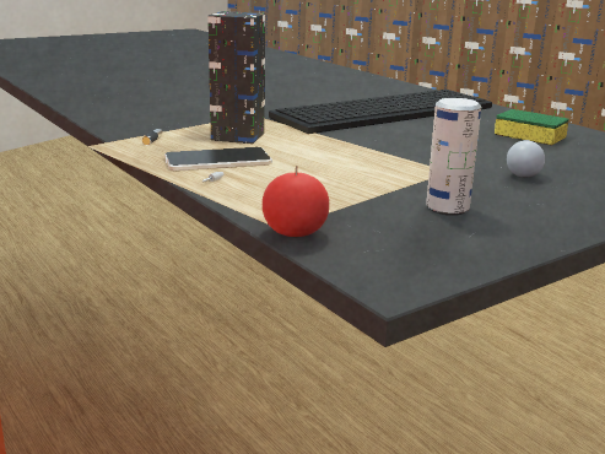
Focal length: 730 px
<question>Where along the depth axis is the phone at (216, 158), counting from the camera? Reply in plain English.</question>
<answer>The phone at (216, 158) sits about 104 centimeters away.</answer>
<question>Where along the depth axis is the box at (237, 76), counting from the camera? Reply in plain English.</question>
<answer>The box at (237, 76) sits about 111 centimeters away.</answer>
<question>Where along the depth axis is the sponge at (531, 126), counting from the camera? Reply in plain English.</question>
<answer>The sponge at (531, 126) sits about 120 centimeters away.</answer>
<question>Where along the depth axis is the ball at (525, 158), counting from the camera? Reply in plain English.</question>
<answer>The ball at (525, 158) sits about 99 centimeters away.</answer>
